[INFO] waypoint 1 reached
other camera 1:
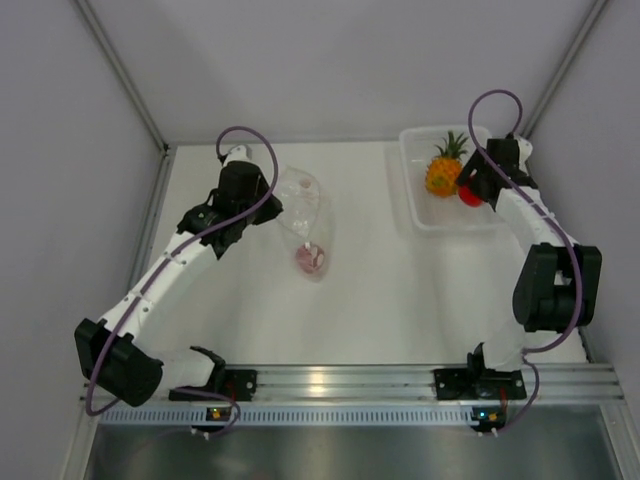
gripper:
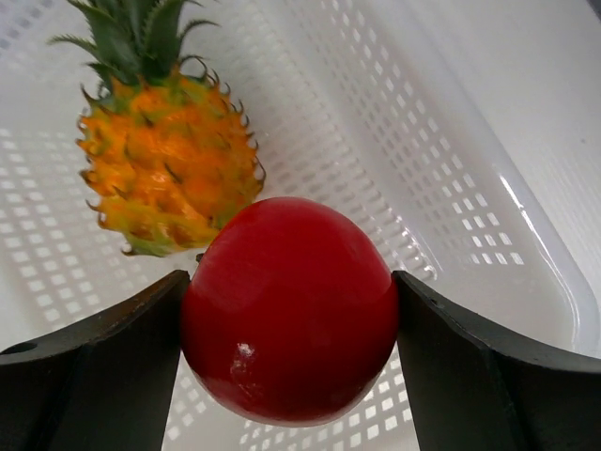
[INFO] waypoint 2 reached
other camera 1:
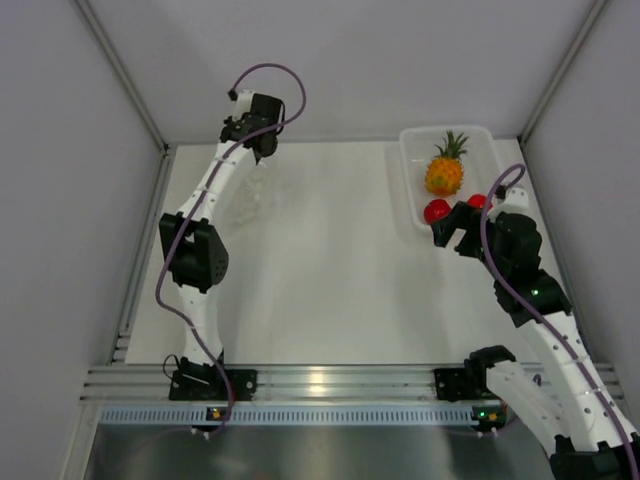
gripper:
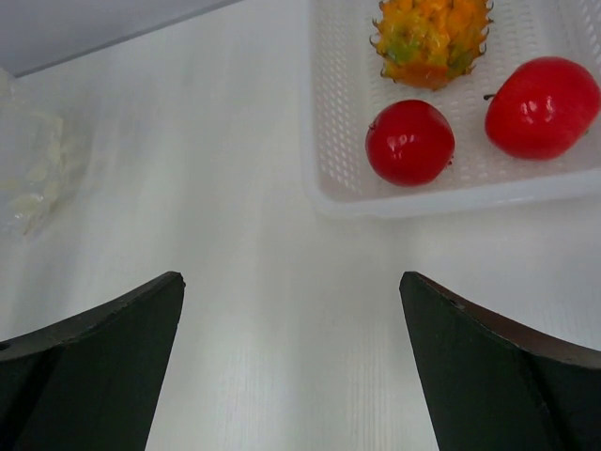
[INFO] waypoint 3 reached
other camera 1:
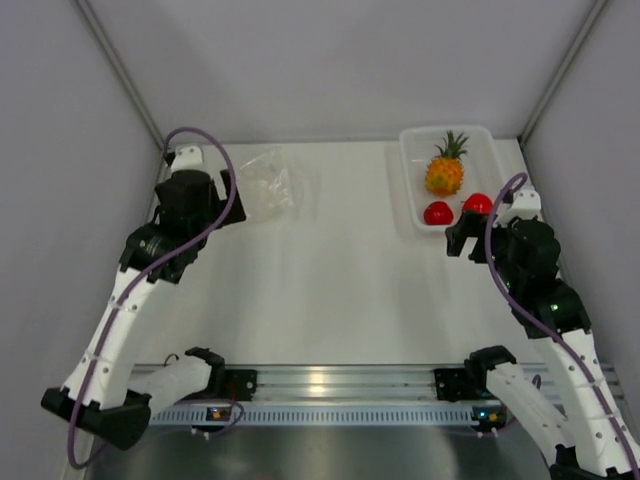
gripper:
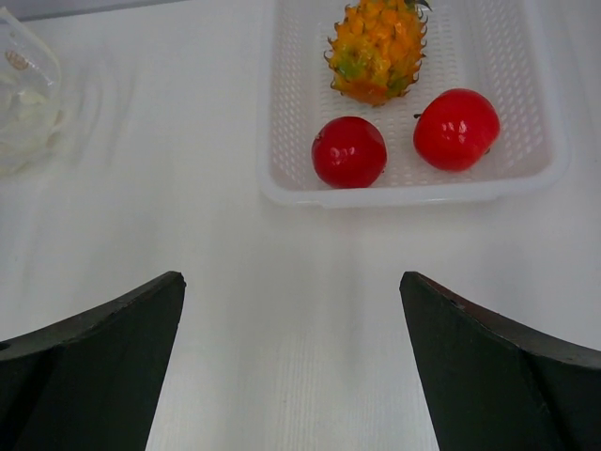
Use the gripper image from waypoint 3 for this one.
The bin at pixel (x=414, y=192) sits nineteen centimetres from the gripper's fingertips.
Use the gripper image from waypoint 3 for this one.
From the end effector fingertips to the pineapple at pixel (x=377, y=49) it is thirty centimetres.
